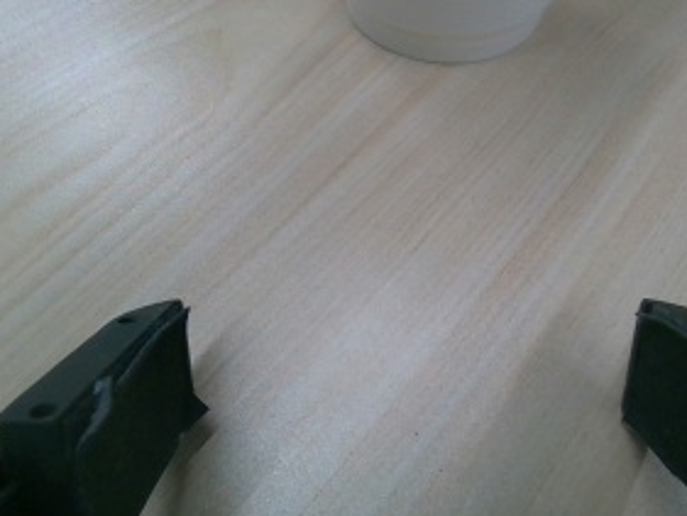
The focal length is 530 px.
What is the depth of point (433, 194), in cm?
13.1
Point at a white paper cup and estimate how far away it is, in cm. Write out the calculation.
Pixel: (448, 30)
Endpoints: (363, 31), (531, 31)
Span in pixels = 531 - 363 = 168 px
Actual span: about 4.9 cm
Depth = focal length * actual span / span in pixels = 530 * 4.9 / 168 = 15.5 cm
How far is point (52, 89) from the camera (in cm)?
14.8
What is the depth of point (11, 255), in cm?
12.1
